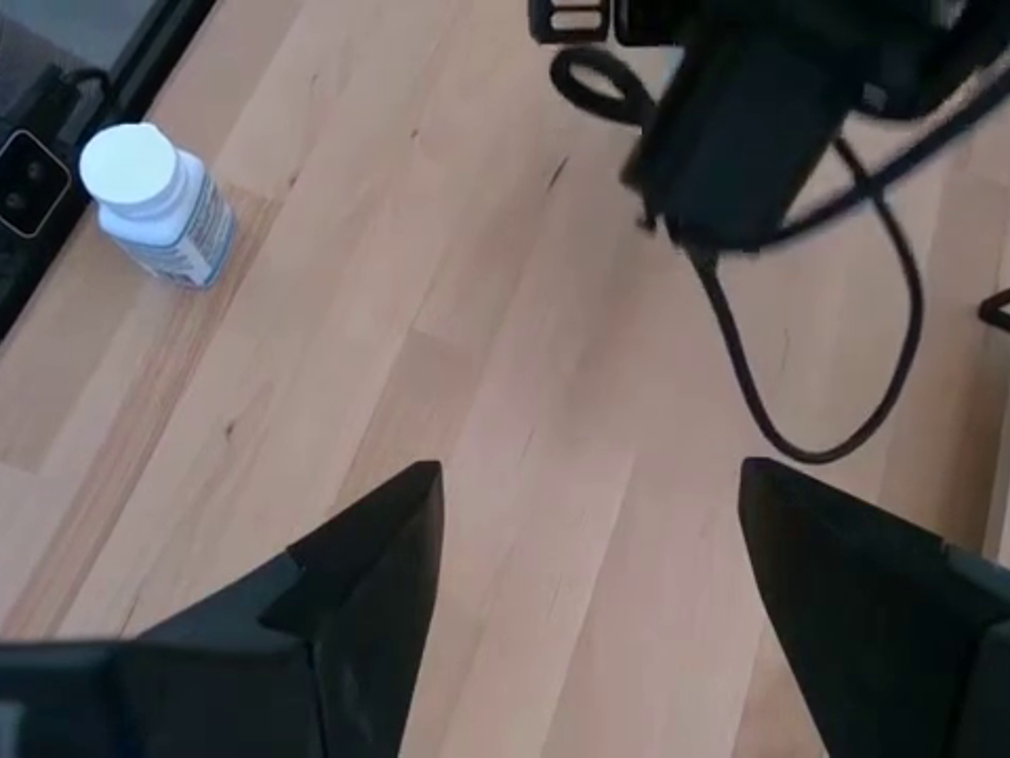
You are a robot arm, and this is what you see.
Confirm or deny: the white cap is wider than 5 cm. Nope
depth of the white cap ~30.0 cm
